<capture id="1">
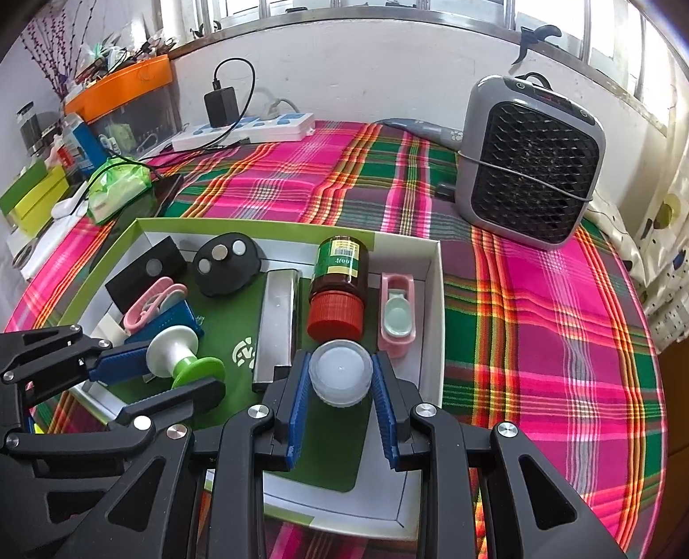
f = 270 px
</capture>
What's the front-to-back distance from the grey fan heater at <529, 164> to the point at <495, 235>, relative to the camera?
around 5.6 cm
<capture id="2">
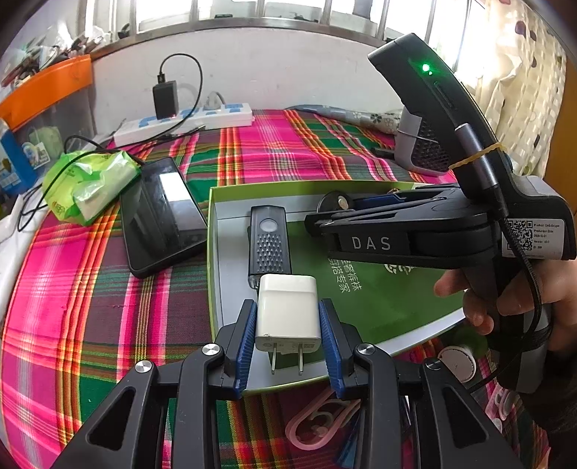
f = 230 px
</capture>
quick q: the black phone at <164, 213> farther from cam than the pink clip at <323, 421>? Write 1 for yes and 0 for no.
1
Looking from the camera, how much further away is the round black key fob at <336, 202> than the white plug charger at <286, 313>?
around 8.1 cm
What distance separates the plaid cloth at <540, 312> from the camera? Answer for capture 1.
around 15.3 cm
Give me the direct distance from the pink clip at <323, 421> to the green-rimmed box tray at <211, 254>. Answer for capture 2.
around 11.6 cm
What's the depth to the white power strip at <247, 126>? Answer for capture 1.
around 34.5 cm
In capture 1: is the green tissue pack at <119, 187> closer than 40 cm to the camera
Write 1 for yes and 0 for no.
1
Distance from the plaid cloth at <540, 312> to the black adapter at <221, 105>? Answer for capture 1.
around 47.6 cm
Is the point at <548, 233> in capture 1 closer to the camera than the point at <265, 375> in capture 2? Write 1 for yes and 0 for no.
0
